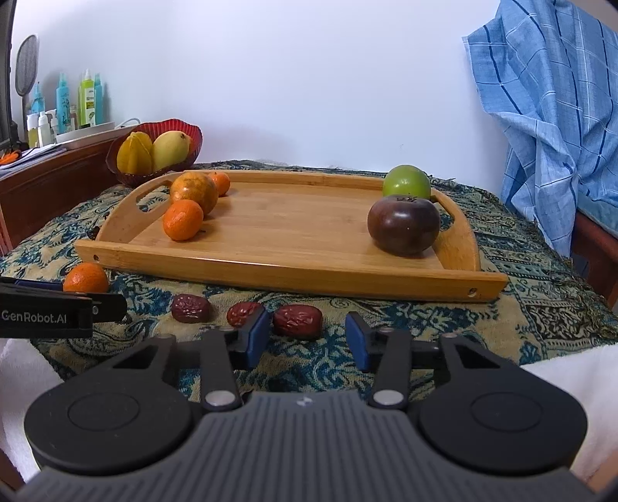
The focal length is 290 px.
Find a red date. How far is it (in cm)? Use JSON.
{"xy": [297, 321], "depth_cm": 16.6}
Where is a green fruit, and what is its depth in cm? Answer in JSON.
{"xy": [404, 180], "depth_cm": 30.1}
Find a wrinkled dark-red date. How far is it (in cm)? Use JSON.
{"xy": [187, 307], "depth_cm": 17.4}
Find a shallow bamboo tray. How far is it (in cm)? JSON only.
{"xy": [282, 231], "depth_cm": 28.0}
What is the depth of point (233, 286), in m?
0.208
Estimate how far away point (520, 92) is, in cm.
46.6
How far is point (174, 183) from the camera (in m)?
0.282
